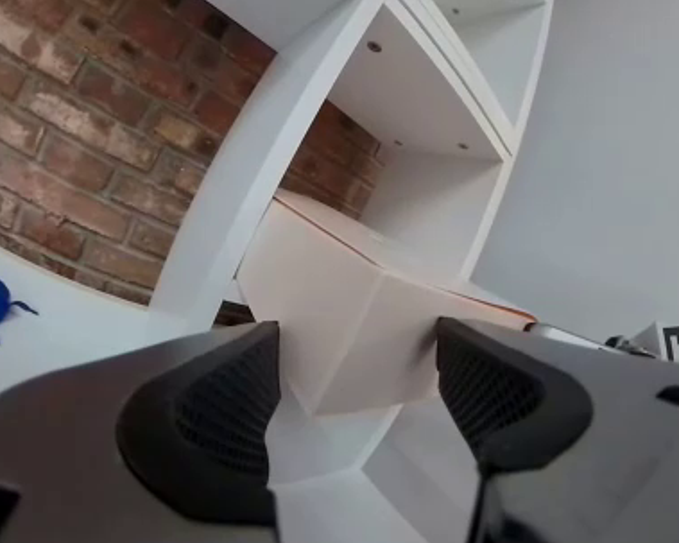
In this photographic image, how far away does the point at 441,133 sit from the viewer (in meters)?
0.298

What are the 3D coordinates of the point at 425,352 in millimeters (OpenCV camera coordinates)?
(33, 33, 107)

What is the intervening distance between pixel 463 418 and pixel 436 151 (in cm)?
37.1

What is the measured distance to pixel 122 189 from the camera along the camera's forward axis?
0.338 meters

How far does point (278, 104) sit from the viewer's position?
6.85 inches

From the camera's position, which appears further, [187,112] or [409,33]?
[187,112]

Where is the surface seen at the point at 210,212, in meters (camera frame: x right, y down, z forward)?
(-0.111, -0.046, 0.219)

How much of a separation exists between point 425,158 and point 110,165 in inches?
19.10

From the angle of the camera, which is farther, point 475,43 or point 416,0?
point 475,43

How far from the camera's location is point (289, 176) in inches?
18.37

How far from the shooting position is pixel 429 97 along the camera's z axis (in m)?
0.234

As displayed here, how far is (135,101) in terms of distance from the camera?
29.2 centimetres

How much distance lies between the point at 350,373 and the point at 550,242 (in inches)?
24.33

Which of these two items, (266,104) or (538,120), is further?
(538,120)

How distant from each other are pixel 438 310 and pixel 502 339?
0.031 m

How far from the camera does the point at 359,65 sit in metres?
0.229

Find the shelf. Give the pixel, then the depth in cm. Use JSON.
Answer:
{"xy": [326, 77], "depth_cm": 14.2}

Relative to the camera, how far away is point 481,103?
0.224 m
